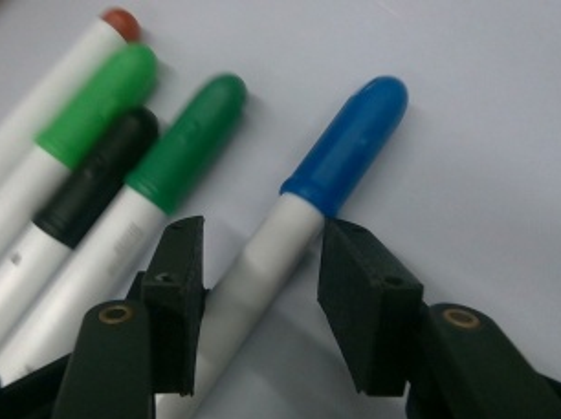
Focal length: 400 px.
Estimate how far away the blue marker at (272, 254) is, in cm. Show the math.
Actual size ≈ 1.3 cm
Edge pixels: (251, 239), (291, 268)
Apparent size = √((291 − 251)² + (268 − 239)²) = 49 px
Distance = focal length × actual size / apparent size = 400 × 1.3 / 49 = 10.6 cm
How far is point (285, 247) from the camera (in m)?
0.105
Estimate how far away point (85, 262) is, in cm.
10.7
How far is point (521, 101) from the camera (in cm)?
11.8
